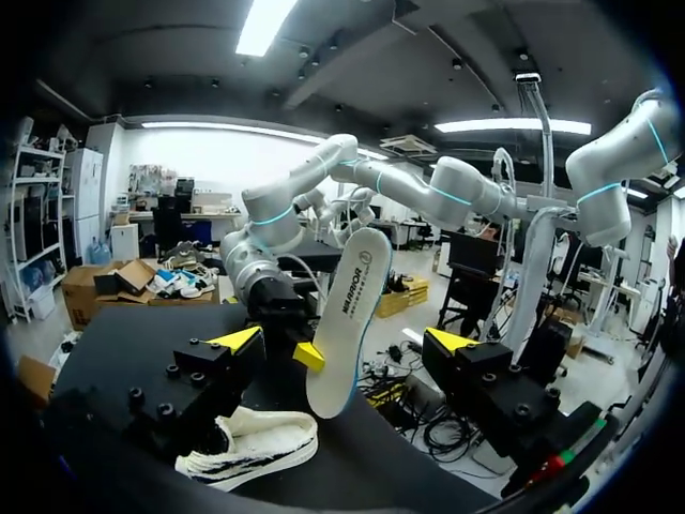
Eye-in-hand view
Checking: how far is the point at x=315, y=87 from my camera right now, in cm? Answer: 292 centimeters.
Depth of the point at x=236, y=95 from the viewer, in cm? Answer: 329 centimeters.
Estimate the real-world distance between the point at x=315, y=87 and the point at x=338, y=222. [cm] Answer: 250 centimeters.
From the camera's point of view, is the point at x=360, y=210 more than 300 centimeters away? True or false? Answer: False.
